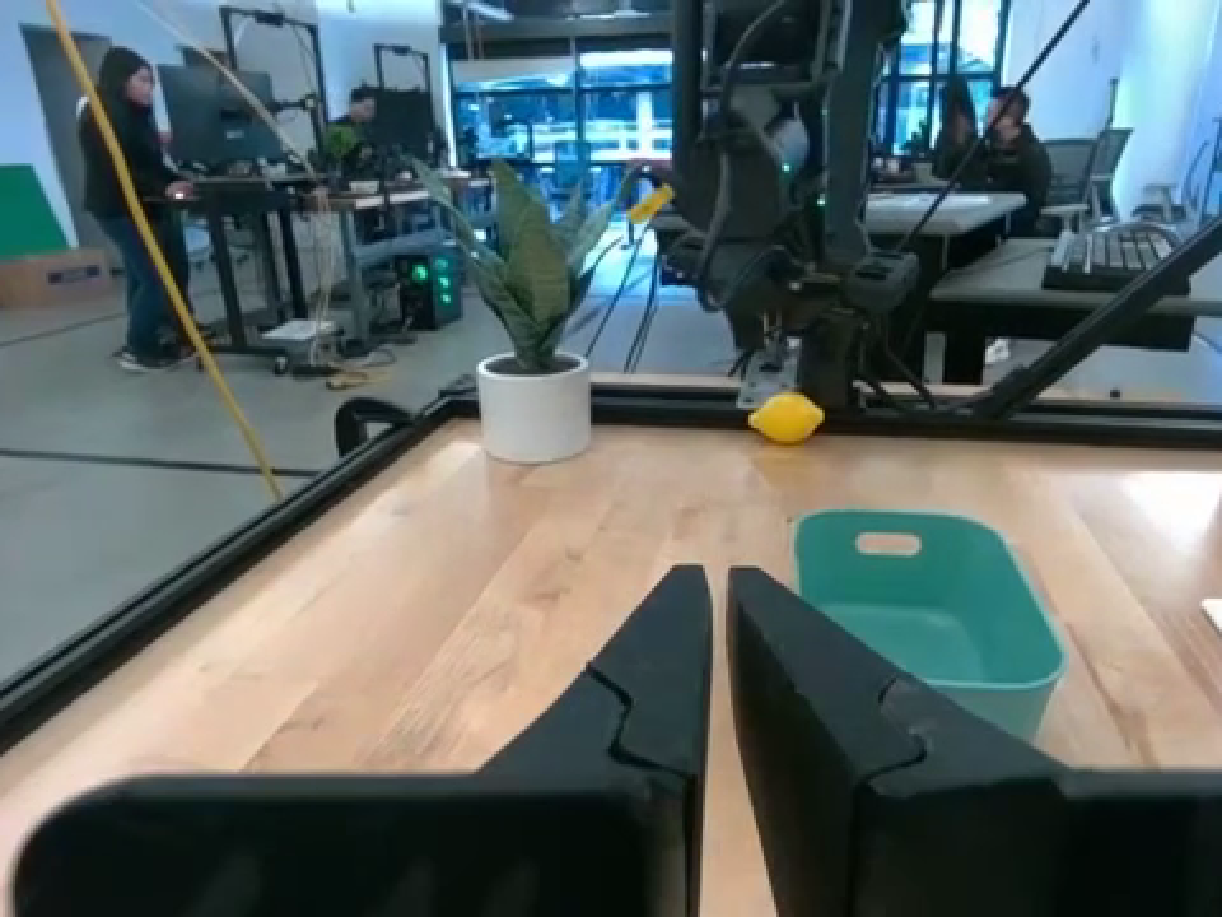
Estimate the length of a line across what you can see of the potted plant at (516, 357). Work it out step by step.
Physical size ≈ 21.9 cm
Endpoints: (513, 462), (523, 184)
Size in the image = √((523 - 513)² + (462 - 184)²) = 278 px
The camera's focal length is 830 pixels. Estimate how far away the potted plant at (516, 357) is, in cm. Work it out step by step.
Depth = focal length · physical size / size in the image = 830 · 21.9 / 278 = 65.4 cm
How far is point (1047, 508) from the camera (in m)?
0.579
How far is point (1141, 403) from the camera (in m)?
0.751
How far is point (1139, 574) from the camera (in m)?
0.490
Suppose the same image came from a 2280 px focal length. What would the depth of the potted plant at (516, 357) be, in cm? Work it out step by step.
Depth = focal length · physical size / size in the image = 2280 · 21.9 / 278 = 179.6 cm
